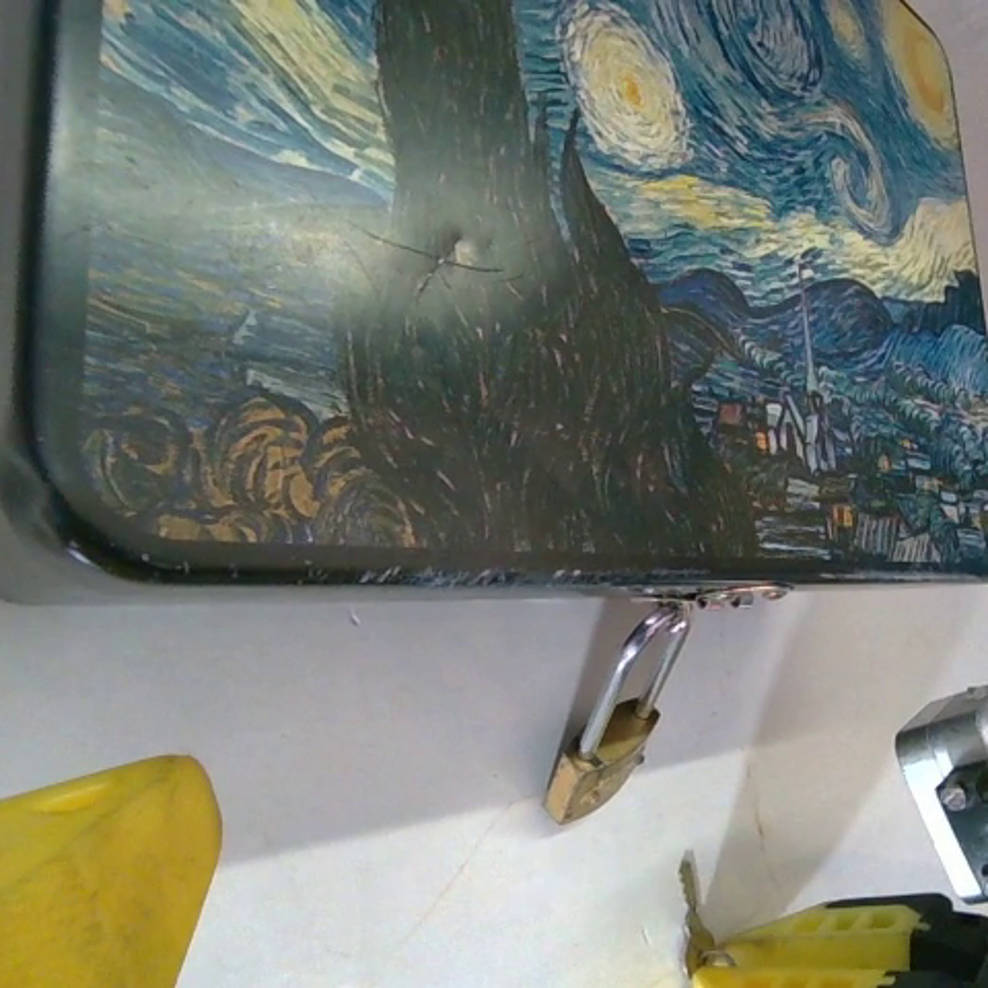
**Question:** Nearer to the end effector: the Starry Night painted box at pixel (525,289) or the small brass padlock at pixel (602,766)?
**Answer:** the Starry Night painted box

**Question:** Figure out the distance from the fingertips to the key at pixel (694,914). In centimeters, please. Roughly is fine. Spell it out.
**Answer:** eighteen centimetres

